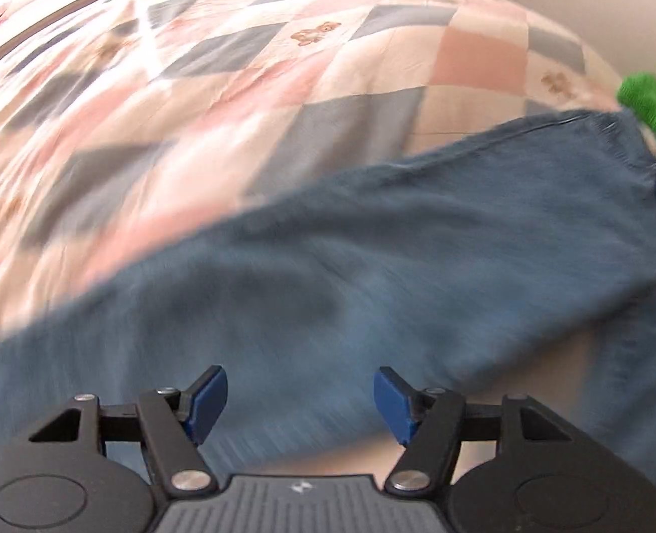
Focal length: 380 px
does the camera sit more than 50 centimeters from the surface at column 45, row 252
Nope.
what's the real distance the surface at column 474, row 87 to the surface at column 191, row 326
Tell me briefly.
~39.8 centimeters
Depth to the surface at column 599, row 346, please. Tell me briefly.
24.7 centimeters, roughly.
